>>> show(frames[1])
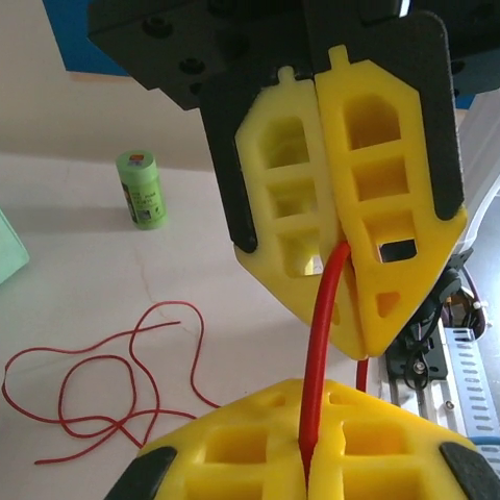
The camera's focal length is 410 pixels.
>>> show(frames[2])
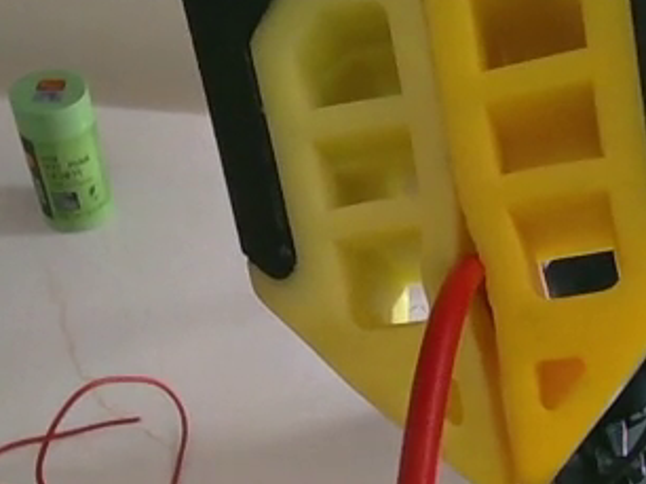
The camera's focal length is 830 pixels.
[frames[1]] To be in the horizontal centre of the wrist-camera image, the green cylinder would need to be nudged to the right.
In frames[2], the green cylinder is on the left.
